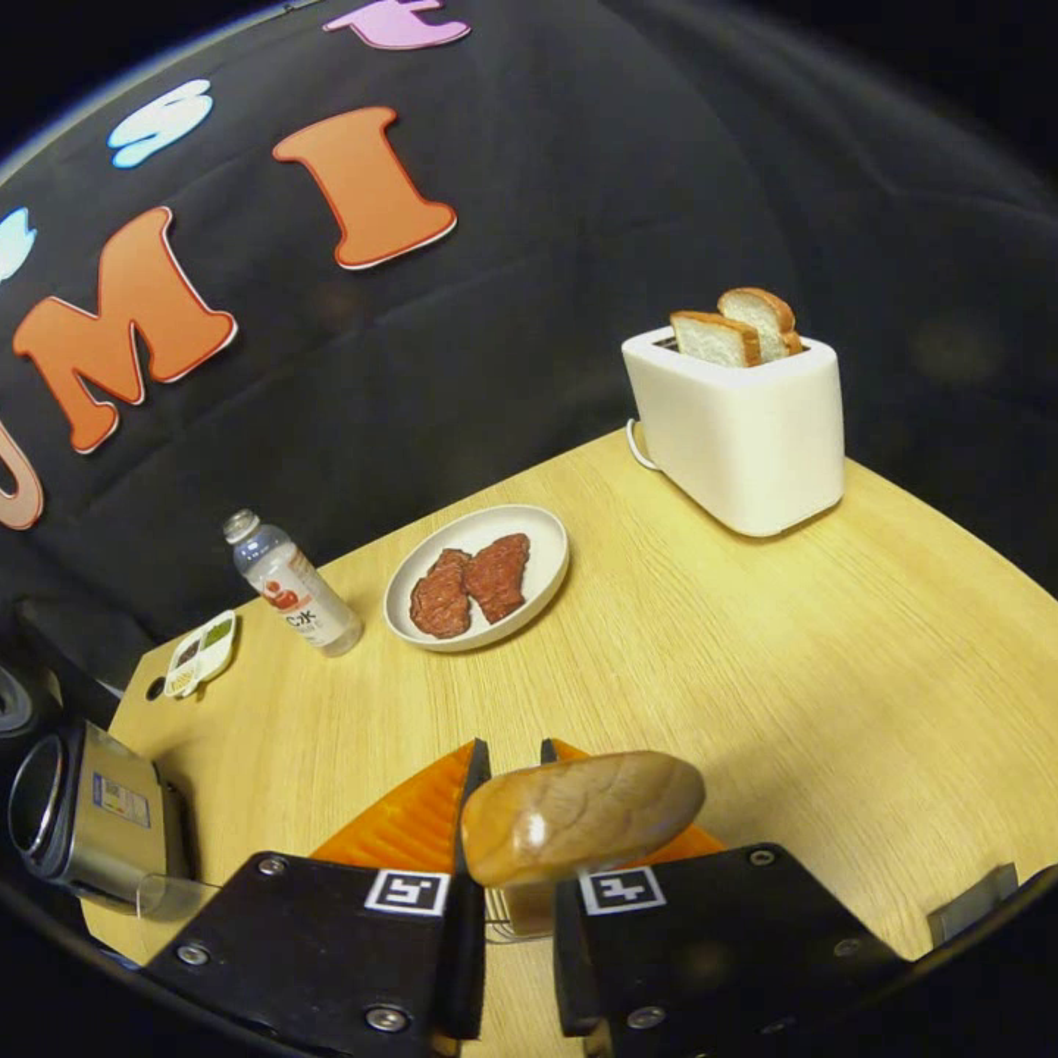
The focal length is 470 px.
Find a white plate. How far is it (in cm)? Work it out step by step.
Pixel: (509, 519)
Opposite edges: (388, 625), (566, 536)
Size in the image = sqrt((566 - 388)^2 + (625 - 536)^2) = 199 px
Real size: about 19.7 cm
Depth = focal length * real size / size in the image = 470 * 19.7 / 199 = 46.5 cm
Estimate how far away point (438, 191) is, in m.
0.422
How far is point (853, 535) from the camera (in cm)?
30.3
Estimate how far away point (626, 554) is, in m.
0.407
